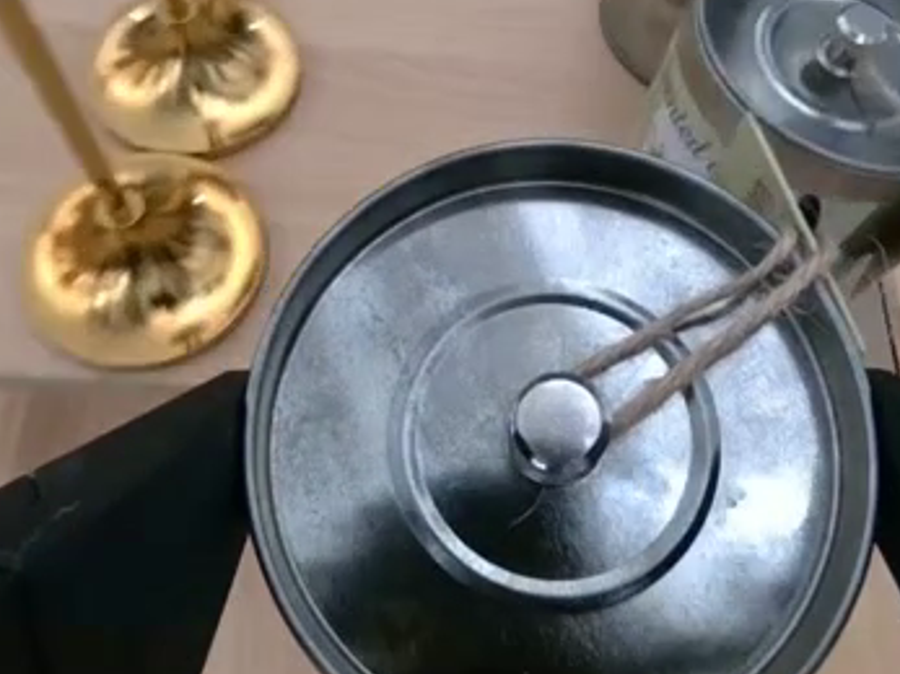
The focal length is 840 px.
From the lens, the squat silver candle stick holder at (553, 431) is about 3.7 inches away.
